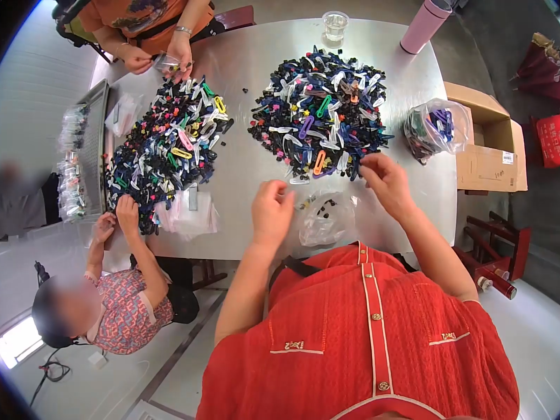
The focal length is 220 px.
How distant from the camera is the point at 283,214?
38.6 cm

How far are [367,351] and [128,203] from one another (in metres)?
0.698

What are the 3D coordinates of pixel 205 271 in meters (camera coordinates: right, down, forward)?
(-0.468, 0.378, 1.258)

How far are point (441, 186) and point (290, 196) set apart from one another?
41.1cm

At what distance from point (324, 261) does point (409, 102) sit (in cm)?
45.6

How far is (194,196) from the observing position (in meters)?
0.556

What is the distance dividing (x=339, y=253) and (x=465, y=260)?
40.30 inches

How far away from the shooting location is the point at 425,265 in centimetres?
31.7

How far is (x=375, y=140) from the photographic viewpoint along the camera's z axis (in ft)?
1.505

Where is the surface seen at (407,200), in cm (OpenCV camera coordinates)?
(21.7, -1.7, 32.2)

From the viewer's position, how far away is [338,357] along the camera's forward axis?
0.561 ft

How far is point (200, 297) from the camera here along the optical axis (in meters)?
1.310

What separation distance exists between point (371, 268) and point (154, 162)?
0.615 meters

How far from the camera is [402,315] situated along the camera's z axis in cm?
19.2

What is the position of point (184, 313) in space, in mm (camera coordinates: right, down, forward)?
(-439, 463, 823)

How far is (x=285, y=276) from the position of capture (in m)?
0.440

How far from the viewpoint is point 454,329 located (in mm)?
159

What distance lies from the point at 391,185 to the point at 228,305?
0.358 meters
